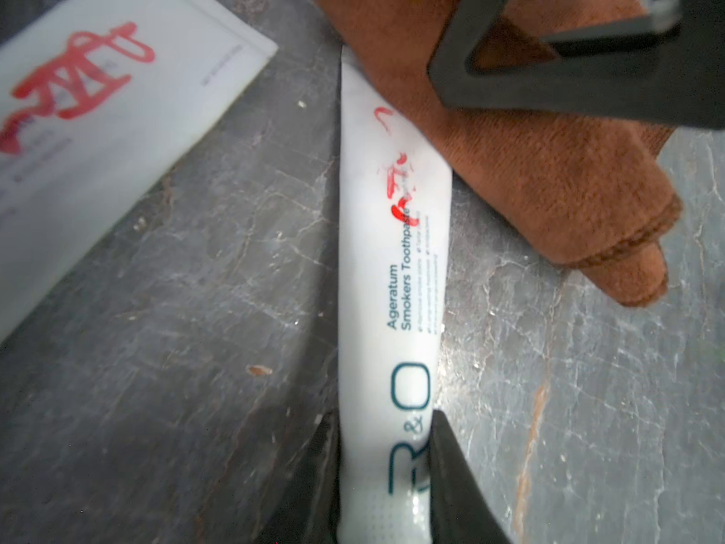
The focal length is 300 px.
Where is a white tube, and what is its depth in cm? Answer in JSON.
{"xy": [395, 174], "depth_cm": 11.0}
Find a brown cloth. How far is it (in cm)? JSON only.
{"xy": [567, 174], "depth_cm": 10.3}
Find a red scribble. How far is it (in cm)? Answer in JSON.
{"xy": [72, 63], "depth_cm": 8.6}
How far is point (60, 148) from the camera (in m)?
0.084
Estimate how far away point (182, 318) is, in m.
0.089
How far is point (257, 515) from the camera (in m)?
0.088
